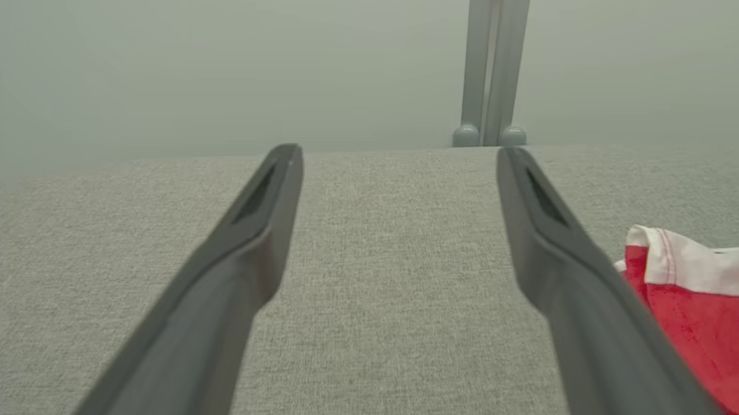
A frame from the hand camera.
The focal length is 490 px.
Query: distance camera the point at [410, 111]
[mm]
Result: 701 millimeters
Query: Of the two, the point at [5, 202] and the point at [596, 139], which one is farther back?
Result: the point at [596, 139]
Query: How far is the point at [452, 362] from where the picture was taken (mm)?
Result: 233 millimeters
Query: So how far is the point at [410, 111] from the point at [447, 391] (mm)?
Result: 528 millimeters
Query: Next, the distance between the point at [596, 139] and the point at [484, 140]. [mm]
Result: 173 millimeters
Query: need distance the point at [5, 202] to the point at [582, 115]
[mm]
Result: 694 millimeters
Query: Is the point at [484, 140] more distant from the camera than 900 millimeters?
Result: no
